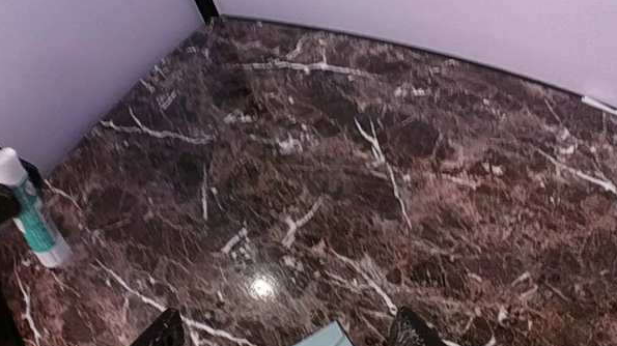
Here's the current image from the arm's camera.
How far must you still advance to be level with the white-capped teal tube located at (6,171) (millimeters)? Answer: 75 mm
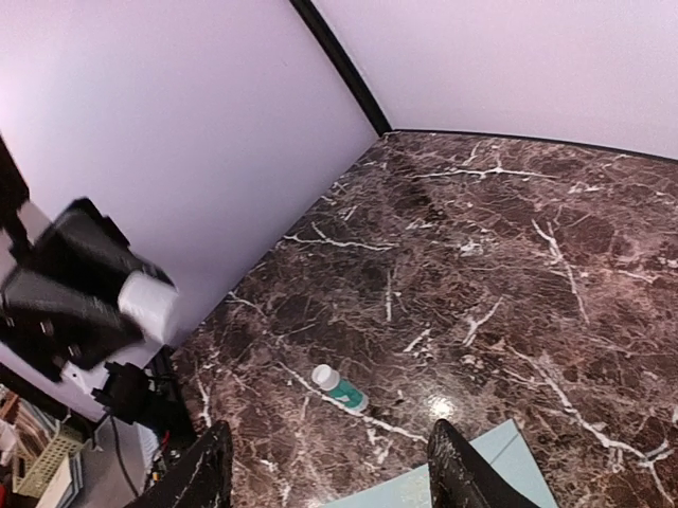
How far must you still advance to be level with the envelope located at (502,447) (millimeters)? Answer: 108 mm
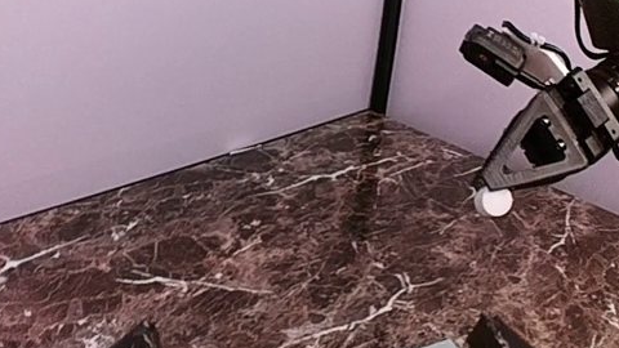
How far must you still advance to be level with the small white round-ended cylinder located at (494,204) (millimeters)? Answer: 177 mm
